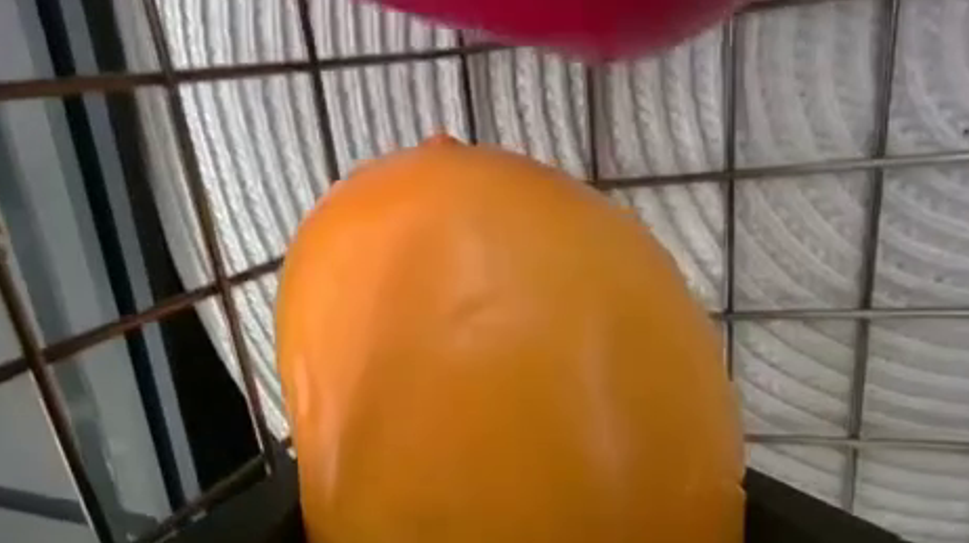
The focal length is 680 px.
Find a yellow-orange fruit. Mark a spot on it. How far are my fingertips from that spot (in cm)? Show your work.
Where the fingertips would meet: at (517, 481), depth ≈ 11.0 cm
Yellow-orange fruit: at (512, 441), depth ≈ 7.3 cm
Forward = object depth - fingertip depth = 7.3 - 11.0 = -3.7 cm
Right of the fingertips ≈ -0.4 cm
Down from the fingertips ≈ -1.1 cm
Straight-line distance = √(forward² + right² + down²) = √((-3.7)² + (-0.4)² + (-1.1)²) = 3.9 cm
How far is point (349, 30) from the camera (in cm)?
13.9
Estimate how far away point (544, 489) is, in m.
0.073
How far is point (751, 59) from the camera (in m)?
0.120
